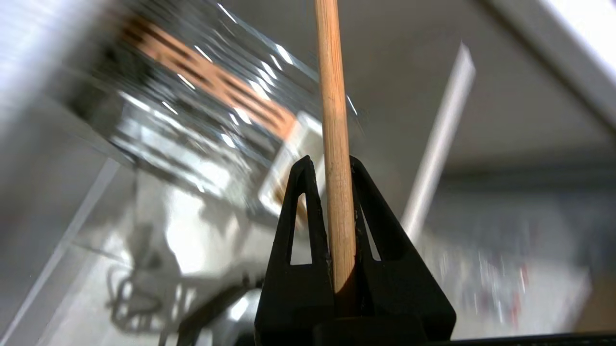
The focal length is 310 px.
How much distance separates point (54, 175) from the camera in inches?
12.85

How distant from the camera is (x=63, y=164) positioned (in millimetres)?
336

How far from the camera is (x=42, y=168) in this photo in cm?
29.8
